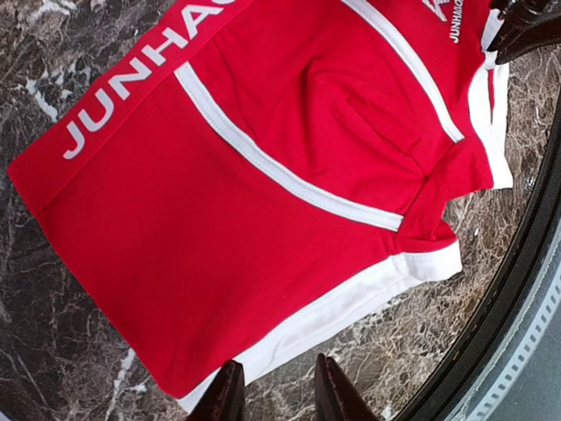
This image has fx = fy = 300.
**How far off is pixel 48,24 from whoever took this picture (m)? Format: JSON**
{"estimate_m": 0.126}

**Which has more distance from the camera: pixel 30,209 or pixel 528,168? Format: JSON**
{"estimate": "pixel 528,168"}

**Depth difference? pixel 23,257 vs. pixel 331,387. I need it in m. Format: JSON**
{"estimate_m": 0.064}

**the camera and pixel 440,26 less than 0.07 m apart? Format: JSON**
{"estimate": false}

**So how far away from us is pixel 54,380 in this picture (m)? Format: JSON**
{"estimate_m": 0.143}

**Report the point-to-point distance between pixel 23,257 and pixel 54,380. I need it in m. Format: JSON**
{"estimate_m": 0.086}

**What's the length of the vector from pixel 48,24 to pixel 528,168 (m)? Format: JSON**
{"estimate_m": 0.360}

